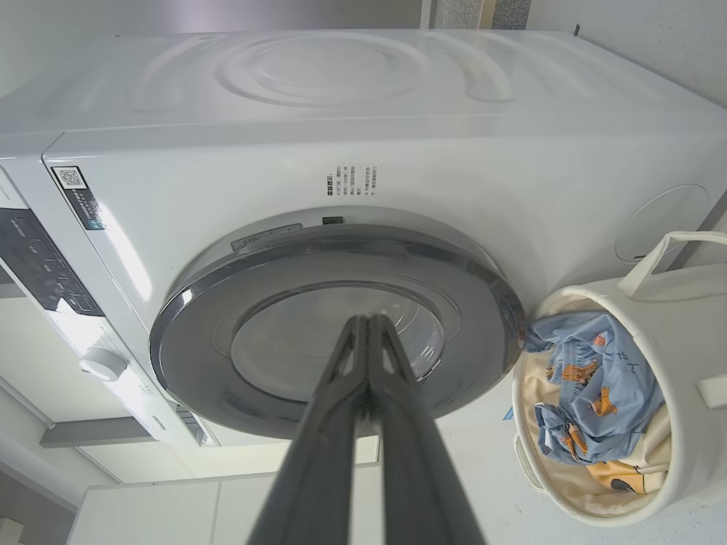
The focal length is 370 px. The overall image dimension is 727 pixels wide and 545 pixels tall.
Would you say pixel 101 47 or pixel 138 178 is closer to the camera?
pixel 138 178

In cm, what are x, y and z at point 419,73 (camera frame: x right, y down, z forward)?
(7.1, -25.4, 47.2)

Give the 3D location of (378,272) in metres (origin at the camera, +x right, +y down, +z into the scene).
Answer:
(0.015, 0.000, 0.387)

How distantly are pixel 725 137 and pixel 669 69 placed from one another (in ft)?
0.668

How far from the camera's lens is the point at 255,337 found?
1.626ft

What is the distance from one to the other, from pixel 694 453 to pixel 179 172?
0.494 m

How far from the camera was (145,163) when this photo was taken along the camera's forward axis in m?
0.326

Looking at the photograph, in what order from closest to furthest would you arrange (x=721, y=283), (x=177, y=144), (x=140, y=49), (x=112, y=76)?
(x=177, y=144)
(x=721, y=283)
(x=112, y=76)
(x=140, y=49)

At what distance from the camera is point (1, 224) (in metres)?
0.359

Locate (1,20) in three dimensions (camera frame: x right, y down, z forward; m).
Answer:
(-0.845, -0.588, 0.824)

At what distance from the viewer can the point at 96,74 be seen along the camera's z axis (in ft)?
1.560

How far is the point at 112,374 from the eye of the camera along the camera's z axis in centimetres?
51.6

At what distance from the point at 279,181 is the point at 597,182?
0.324 meters

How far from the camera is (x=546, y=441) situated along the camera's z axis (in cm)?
47.0

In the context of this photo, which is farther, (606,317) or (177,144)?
(606,317)

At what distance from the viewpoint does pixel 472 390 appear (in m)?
0.587

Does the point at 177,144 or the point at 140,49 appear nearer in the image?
the point at 177,144

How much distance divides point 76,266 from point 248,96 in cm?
26.0

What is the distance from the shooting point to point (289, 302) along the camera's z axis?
455 millimetres

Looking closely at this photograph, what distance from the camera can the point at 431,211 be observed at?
38.6cm

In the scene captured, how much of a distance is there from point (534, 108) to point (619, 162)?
10.2 cm

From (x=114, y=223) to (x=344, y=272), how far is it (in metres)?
0.230

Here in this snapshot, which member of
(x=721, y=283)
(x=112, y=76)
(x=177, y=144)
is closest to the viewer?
(x=177, y=144)
